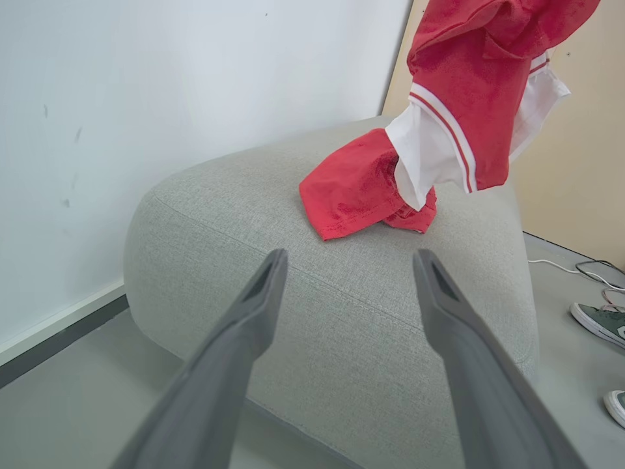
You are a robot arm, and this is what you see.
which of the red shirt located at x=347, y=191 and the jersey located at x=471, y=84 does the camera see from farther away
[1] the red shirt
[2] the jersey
[1]
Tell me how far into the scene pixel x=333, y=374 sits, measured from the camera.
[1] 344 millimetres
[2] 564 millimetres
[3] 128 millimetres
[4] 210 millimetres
[1]
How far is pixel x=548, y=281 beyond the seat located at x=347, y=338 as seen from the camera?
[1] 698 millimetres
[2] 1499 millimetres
[1]
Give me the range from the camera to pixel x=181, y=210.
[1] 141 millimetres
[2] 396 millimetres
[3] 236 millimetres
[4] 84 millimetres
[2]
